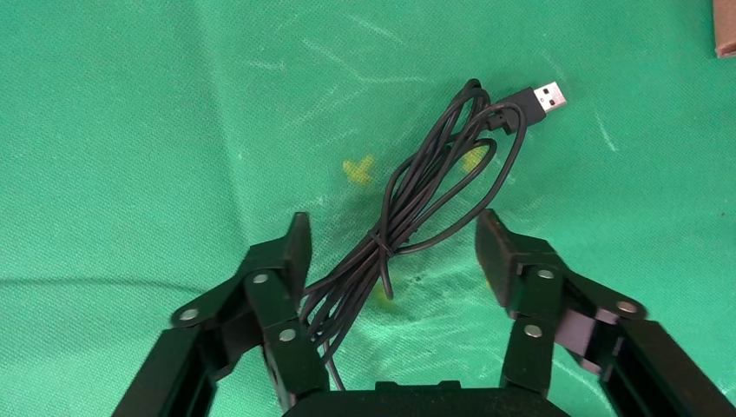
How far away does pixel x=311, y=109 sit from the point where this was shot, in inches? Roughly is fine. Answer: 7
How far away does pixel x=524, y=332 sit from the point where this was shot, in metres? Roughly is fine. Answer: 0.09
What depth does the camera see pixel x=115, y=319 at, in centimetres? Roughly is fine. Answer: 16
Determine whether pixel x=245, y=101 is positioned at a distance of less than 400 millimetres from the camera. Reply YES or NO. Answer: YES
